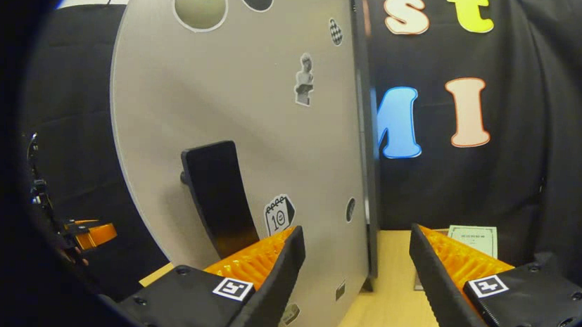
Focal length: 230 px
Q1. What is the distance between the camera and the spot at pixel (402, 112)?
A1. 81.7cm

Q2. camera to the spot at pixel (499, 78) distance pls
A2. 54.3cm

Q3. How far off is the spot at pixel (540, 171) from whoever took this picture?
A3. 39.2cm

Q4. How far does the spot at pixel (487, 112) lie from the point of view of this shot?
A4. 62.1cm

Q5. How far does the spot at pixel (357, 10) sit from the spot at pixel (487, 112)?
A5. 74.6cm

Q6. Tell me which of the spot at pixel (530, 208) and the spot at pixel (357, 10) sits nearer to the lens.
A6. The spot at pixel (357, 10)

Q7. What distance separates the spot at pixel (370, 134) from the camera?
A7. 37.9cm

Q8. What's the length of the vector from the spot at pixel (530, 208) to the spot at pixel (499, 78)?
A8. 61.3cm

